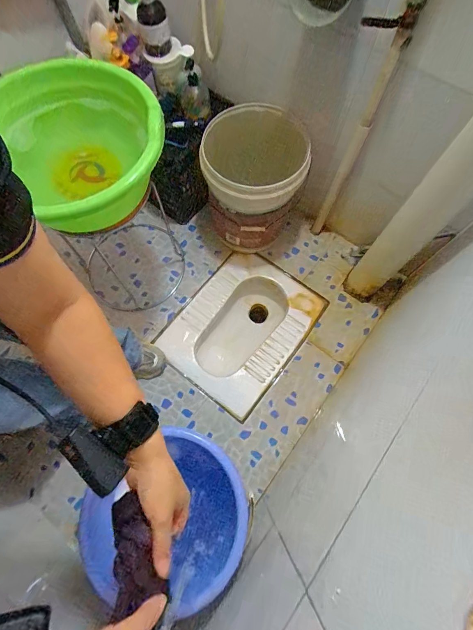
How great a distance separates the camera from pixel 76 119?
0.754 meters

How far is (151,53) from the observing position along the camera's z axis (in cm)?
102.3

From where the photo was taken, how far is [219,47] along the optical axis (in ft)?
2.891

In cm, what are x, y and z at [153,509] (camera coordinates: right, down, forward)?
(-8.8, 20.4, 32.9)

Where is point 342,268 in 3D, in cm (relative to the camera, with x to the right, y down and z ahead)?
(38.5, -16.9, 118.0)

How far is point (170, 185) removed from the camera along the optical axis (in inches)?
48.04

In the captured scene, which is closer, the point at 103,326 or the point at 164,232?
the point at 103,326

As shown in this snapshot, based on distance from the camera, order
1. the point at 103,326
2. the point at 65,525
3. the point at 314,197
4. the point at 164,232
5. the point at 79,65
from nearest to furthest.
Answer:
the point at 103,326 → the point at 79,65 → the point at 65,525 → the point at 314,197 → the point at 164,232

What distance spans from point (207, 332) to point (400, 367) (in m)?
0.651

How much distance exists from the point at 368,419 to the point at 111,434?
860mm

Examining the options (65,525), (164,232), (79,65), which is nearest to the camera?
(79,65)

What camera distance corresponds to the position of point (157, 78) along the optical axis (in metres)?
1.057

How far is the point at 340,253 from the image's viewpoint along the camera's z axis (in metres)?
1.185

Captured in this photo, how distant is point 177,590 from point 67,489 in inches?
21.80

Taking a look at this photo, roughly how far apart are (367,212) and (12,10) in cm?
128.5

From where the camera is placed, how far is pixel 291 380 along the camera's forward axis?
1056mm

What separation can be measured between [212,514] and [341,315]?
30.52 inches

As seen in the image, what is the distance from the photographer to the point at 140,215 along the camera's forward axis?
129.1cm

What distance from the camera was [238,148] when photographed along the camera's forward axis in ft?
3.445

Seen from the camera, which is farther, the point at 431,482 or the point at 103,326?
the point at 431,482

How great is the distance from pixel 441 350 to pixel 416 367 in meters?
0.085

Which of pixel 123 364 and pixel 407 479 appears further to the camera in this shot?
pixel 407 479

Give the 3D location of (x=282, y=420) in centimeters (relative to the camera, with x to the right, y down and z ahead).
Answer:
(14.5, 33.5, 100.6)
